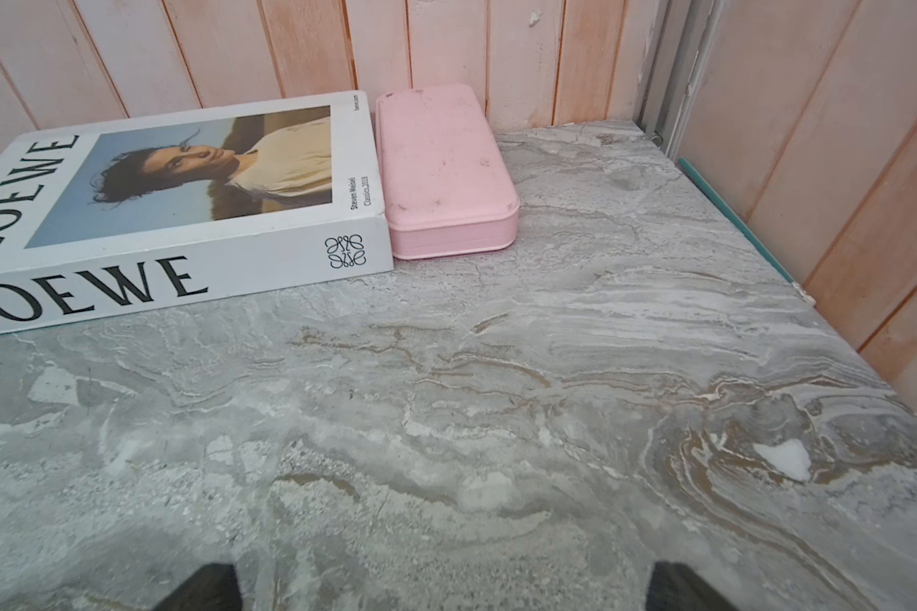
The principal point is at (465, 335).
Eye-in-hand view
Q: If the gripper had to move its fingertip point to the LOEWE book, what x, y, z displacement in cm along the camera axes (x forward, y right, z down) would that be?
A: (18.1, -18.7, -11.8)
